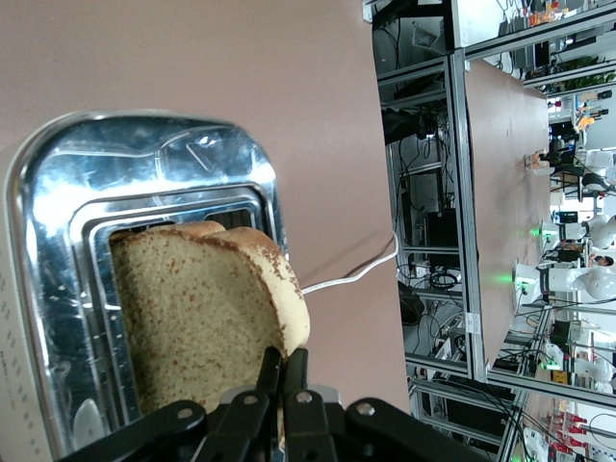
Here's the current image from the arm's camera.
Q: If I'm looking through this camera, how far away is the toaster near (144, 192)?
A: 176 mm
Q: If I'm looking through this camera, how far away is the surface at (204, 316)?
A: 166 mm
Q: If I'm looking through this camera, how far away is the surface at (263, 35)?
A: 490 mm
